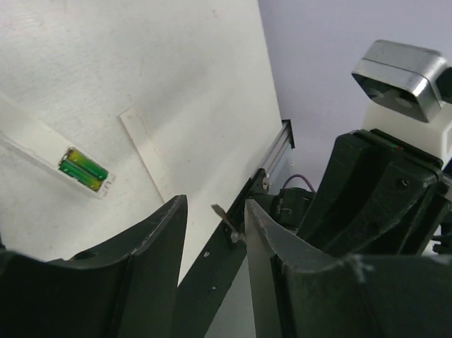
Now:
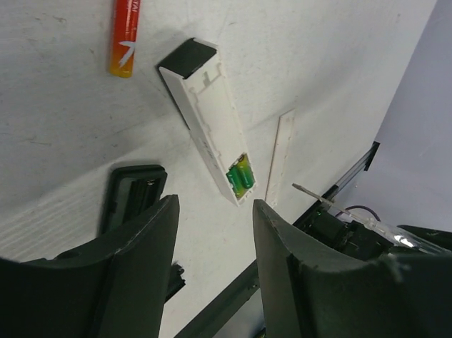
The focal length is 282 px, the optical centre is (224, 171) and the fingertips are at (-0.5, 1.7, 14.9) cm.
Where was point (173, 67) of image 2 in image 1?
out of view
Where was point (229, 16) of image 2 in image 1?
out of view
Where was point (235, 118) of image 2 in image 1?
[34, 119]
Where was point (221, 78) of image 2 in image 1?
out of view
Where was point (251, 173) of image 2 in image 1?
[97, 165]
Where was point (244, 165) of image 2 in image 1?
[78, 158]
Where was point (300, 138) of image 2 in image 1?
[165, 131]
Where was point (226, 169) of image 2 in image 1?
[53, 164]
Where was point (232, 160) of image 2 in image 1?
[58, 155]
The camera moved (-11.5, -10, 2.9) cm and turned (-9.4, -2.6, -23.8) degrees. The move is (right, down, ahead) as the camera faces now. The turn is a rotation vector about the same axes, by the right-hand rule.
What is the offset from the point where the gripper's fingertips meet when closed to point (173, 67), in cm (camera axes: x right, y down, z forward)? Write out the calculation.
In image 1: out of view, so can't triangulate
Depth by eye ≈ 14.5 cm
Right of the camera = (x - centre x) · depth / focal length = (173 - 224) · 14.5 / 282 = -2.6 cm
Down from the camera = (y - centre y) · depth / focal length = (67 - 171) · 14.5 / 282 = -5.3 cm
From the fingertips = (right, down, depth) - fingertips = (-2.6, -5.3, 14.5) - (-0.5, 1.7, 14.9) = (-2.1, -7.0, -0.4) cm
Would closing now pinch that exact spot? no
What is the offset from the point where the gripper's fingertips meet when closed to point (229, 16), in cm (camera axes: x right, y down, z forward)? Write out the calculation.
In image 1: out of view, so can't triangulate
Depth by eye ≈ 17.0 cm
Right of the camera = (x - centre x) · depth / focal length = (229 - 224) · 17.0 / 282 = 0.3 cm
Down from the camera = (y - centre y) · depth / focal length = (16 - 171) · 17.0 / 282 = -9.3 cm
From the fingertips = (right, down, depth) - fingertips = (0.3, -9.3, 17.0) - (-0.5, 1.7, 14.9) = (0.8, -11.0, 2.1) cm
Would closing now pinch that exact spot? no
